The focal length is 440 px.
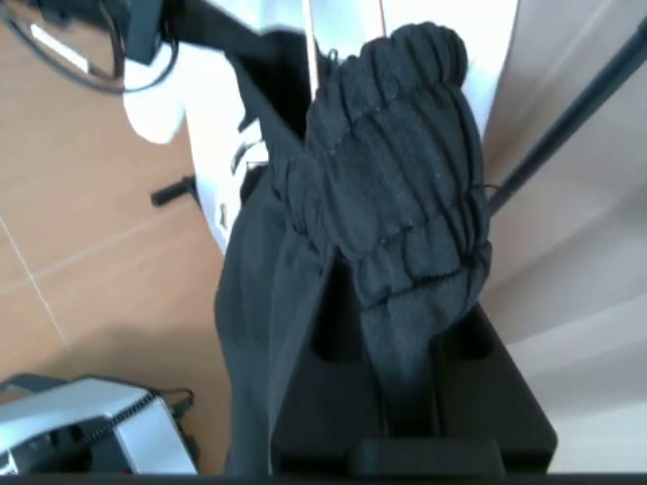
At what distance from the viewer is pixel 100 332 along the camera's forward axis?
1.184 meters

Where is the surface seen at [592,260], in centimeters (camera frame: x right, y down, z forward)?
(45.4, 3.1, 70.4)

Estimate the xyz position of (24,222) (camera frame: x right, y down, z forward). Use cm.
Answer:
(-84.7, -5.5, 126.7)

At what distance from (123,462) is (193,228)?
704 millimetres

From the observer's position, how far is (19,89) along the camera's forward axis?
4.752 ft

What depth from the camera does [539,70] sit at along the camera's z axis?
0.658m

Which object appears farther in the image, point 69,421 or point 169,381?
point 169,381

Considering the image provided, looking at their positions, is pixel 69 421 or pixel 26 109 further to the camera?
pixel 26 109

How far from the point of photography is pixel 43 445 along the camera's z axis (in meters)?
0.849

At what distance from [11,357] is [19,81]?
912mm

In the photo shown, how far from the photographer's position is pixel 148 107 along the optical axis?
0.607 meters

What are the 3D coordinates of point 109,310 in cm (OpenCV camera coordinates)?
(-58.4, 18.6, 121.3)

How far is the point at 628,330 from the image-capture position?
2.264 ft

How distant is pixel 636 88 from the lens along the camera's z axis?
19.21 inches

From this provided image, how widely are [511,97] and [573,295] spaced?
1.239ft

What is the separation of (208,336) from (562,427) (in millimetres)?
940

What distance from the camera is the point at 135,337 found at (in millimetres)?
1196

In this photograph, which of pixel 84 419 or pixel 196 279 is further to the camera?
pixel 196 279

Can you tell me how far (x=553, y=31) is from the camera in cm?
59.9

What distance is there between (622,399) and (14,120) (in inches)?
70.24

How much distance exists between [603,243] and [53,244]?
4.423ft
